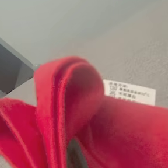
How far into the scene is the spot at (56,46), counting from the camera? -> Approximately 37.3 in
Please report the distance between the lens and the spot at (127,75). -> Approximately 13.2 in
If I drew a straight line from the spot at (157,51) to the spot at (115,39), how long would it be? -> Approximately 3.9 in
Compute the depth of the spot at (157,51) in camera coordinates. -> Approximately 12.8 in
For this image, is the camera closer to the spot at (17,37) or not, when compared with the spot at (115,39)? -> No
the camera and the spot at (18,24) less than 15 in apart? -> No
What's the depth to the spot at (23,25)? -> Approximately 35.7 in
